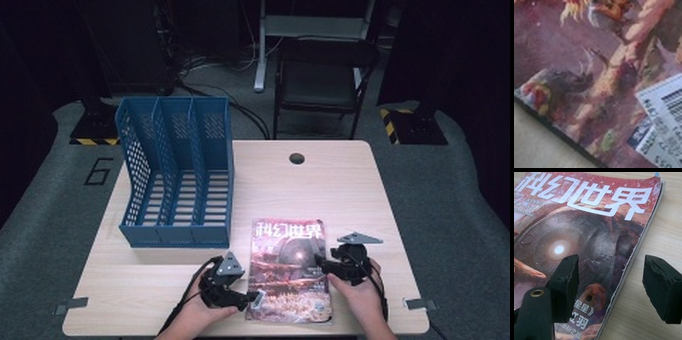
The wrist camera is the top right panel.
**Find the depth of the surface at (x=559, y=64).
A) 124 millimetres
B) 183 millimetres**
A) 124 millimetres

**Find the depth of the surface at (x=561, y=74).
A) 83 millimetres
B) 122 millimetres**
B) 122 millimetres

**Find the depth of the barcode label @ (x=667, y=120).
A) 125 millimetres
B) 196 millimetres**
A) 125 millimetres

